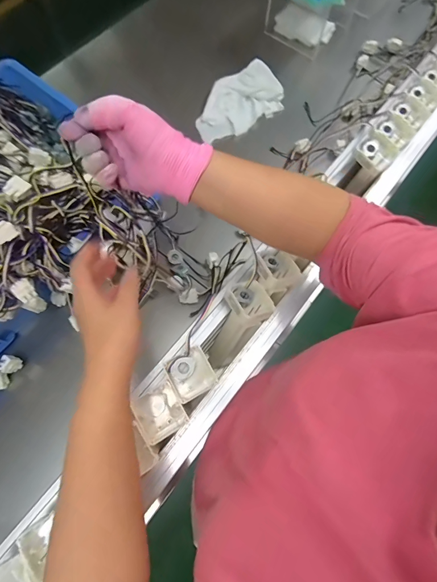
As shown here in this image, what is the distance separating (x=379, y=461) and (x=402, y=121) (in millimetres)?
541

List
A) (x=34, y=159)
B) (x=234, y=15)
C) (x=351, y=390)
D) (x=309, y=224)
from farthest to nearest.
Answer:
(x=234, y=15) → (x=34, y=159) → (x=309, y=224) → (x=351, y=390)

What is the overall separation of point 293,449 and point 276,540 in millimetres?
63

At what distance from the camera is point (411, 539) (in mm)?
171

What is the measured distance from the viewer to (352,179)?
0.574 m

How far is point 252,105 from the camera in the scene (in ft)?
2.453

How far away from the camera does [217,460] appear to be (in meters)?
0.356

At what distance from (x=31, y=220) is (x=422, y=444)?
46.7cm

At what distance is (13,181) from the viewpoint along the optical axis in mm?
419

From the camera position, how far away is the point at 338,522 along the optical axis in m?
0.194

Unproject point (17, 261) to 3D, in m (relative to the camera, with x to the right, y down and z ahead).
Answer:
(-0.263, -0.039, 0.424)

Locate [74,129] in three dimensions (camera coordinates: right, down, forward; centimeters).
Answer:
(-13.2, -14.8, 29.8)

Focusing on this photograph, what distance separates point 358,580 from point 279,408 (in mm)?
141

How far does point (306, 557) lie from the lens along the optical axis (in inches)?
7.33

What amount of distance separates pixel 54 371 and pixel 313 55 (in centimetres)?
95.8

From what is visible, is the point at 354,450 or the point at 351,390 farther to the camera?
the point at 351,390

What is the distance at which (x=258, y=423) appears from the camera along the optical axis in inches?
12.61

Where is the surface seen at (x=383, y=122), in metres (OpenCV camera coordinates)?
(0.270, -0.276, 0.530)

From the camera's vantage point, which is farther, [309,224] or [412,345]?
[309,224]

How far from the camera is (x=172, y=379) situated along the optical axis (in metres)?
0.382

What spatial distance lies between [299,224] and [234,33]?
116.1cm

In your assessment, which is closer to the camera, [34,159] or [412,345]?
[412,345]

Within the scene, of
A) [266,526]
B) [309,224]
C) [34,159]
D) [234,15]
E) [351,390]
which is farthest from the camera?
[234,15]
